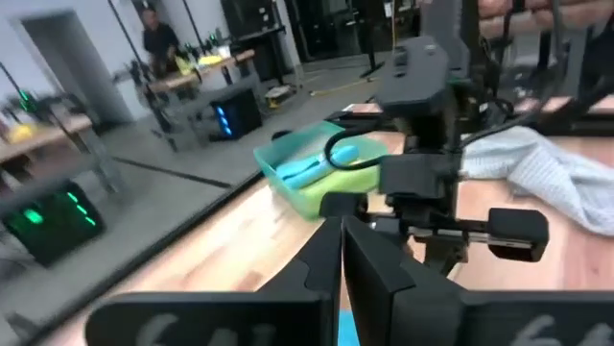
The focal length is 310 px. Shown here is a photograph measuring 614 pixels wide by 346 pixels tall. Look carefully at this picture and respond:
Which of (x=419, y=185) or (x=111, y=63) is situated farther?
(x=111, y=63)

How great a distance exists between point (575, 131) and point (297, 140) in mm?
514

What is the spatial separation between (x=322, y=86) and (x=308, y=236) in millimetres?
4357

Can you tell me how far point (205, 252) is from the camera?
51.9 cm

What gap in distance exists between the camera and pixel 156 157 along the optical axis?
387.5 centimetres

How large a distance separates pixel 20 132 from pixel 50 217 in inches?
27.49

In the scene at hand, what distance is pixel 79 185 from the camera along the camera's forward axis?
7.974 ft

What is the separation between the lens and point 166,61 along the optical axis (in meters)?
3.521

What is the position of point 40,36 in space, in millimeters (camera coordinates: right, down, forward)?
(-3110, -1617, 3555)

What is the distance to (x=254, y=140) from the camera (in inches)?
138.24

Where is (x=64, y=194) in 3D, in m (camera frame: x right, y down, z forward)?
(-1.875, 0.141, 2.350)

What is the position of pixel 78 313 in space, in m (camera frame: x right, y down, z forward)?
(-0.346, 0.205, 0.459)

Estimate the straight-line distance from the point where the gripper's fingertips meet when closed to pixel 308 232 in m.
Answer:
0.397

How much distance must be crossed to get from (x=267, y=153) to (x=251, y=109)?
3187mm

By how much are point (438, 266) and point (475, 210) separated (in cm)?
22.7

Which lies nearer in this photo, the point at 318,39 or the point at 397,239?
the point at 397,239

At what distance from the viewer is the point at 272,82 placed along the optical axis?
4545mm

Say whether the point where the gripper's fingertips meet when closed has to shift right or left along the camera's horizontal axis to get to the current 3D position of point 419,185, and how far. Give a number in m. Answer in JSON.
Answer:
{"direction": "right", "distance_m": 0.073}

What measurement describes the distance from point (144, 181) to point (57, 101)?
3.397 feet

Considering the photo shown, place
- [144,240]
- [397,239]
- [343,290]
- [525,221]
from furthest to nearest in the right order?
[144,240] → [397,239] → [525,221] → [343,290]

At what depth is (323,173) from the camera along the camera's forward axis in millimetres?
561

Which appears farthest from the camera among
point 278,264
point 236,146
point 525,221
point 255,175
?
point 236,146

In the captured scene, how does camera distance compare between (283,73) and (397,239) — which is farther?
(283,73)

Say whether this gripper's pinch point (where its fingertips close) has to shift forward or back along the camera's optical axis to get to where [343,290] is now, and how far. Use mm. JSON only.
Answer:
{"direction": "back", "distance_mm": 18}

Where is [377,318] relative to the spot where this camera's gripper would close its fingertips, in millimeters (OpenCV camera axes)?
(4, 12, -43)

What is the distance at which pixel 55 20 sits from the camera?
3.531 metres

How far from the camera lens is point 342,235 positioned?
0.298 feet
